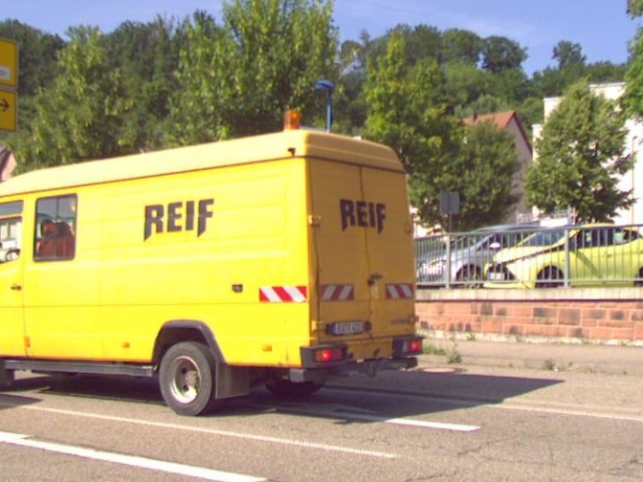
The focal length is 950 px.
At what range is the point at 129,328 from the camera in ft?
33.2

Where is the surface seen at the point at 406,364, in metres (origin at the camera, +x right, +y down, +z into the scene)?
(0.90, 1.30, 10.29)

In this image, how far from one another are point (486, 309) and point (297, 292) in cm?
878

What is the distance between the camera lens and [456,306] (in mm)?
17444

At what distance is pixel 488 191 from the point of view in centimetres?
5104

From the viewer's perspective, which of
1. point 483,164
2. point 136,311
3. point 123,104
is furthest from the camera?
point 483,164

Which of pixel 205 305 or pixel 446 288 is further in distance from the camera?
pixel 446 288

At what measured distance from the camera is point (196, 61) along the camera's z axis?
22.9 metres

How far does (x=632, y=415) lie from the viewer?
955 centimetres

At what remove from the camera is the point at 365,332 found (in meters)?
9.37

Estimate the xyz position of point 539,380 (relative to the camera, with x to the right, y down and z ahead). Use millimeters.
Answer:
(2791, 1739, 12335)

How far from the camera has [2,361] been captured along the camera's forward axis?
38.1ft

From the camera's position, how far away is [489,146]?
171 ft

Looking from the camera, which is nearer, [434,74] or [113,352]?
[113,352]

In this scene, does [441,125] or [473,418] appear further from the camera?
[441,125]

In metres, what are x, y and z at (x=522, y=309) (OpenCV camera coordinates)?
(3.46, 1.15, 16.62)

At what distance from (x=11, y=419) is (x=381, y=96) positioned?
1908 centimetres

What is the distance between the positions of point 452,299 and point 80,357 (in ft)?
27.7

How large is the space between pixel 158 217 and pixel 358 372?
2.66 m

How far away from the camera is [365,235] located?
31.6 feet

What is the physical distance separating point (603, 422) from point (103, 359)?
206 inches

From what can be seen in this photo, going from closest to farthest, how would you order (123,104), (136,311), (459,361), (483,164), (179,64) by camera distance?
1. (136,311)
2. (459,361)
3. (179,64)
4. (123,104)
5. (483,164)

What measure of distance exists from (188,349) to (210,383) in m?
0.43
